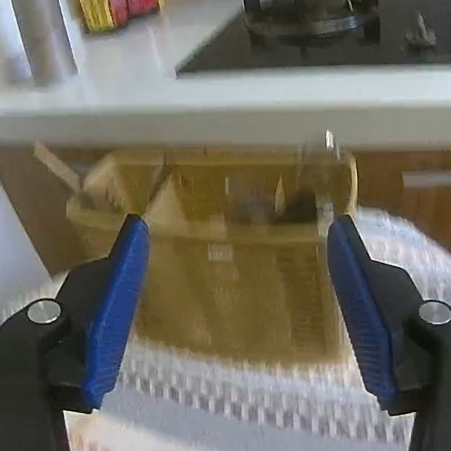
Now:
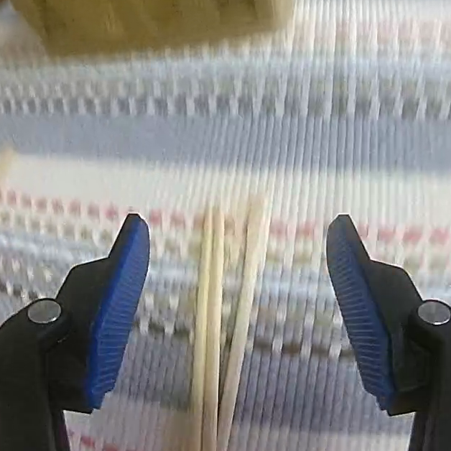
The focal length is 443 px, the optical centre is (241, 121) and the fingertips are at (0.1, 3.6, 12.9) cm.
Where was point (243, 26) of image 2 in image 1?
[313, 357]
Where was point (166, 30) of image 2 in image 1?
[247, 349]
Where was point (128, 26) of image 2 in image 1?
[215, 335]
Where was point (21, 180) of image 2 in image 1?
[103, 436]
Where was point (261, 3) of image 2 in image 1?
[331, 345]
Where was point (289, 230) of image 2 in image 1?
out of view
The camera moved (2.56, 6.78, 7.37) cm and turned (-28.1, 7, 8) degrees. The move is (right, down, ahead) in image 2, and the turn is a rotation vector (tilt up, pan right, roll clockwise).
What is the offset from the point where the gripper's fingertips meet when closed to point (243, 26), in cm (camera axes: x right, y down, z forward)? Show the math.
In image 1: (313, 357)
Lens distortion: too large to triangulate
Estimated depth ~ 26.7 cm
Right of the camera = (x - centre x) * depth / focal length = (243 - 241) * 26.7 / 443 = 0.1 cm
Down from the camera = (y - centre y) * depth / focal length = (26 - 121) * 26.7 / 443 = -5.7 cm
Offset = (right, down, depth) - fingertips = (0.1, -5.7, 26.7) - (0.1, 3.6, 12.9) = (0.0, -9.3, 13.8) cm
Is that point where the fingertips would close? no
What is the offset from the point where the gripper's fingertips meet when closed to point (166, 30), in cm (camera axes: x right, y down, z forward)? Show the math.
In image 1: (247, 349)
Lens distortion: too large to triangulate
Estimated depth ~ 27.3 cm
Right of the camera ~ -4.8 cm
Down from the camera ~ -5.8 cm
Offset = (right, down, depth) - fingertips = (-4.8, -5.8, 27.3) - (0.1, 3.6, 12.9) = (-4.9, -9.4, 14.4) cm
Is that point where the fingertips would close? no
